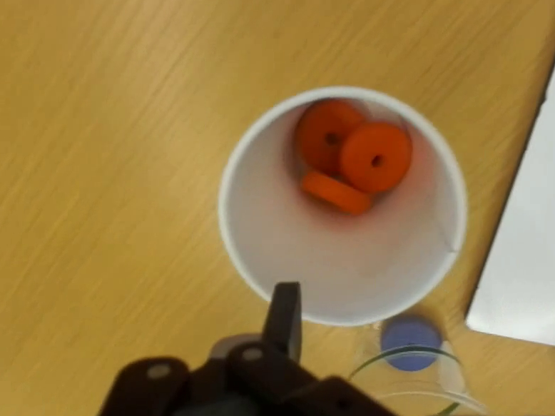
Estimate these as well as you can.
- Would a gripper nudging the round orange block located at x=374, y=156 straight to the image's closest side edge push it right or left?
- Right
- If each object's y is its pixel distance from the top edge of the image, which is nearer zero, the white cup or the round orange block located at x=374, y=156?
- The round orange block
